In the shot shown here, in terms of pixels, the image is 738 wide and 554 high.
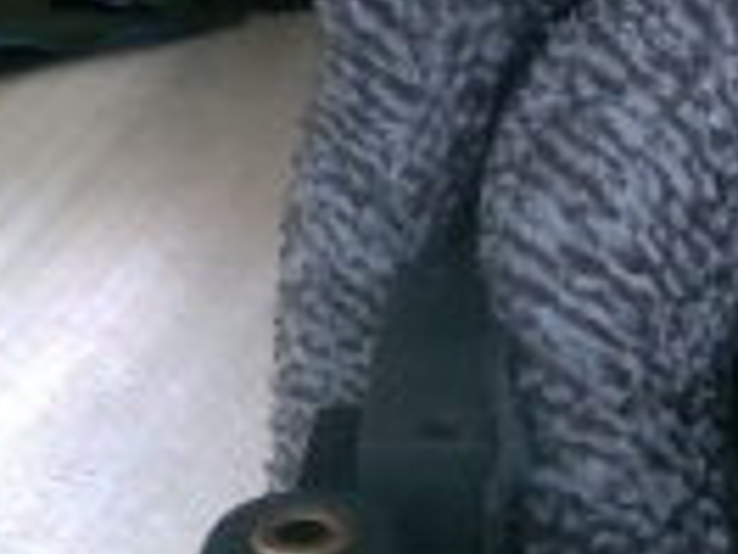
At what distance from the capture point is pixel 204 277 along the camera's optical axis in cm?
12.3

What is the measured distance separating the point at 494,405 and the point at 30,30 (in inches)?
2.76

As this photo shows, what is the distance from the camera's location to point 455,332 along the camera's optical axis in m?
0.08

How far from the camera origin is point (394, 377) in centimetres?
7.5

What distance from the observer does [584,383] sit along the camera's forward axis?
75 millimetres

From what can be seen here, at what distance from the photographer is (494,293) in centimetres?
8.1

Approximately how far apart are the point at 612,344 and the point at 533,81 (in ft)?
0.06

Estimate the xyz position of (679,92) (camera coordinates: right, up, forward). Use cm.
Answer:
(2.0, 1.2, 7.5)

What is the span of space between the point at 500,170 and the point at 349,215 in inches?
0.60

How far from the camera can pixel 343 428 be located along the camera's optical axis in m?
0.08

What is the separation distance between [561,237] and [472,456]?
0.02 metres

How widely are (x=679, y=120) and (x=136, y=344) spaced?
64 millimetres

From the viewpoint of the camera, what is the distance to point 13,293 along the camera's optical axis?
0.12 metres

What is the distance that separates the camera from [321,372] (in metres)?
0.10

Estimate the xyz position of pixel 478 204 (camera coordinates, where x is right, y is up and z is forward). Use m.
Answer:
(0.008, 0.005, 0.090)

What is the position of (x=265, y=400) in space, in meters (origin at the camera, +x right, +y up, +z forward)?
(-0.010, -0.012, 0.120)

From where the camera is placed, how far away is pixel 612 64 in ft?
0.25
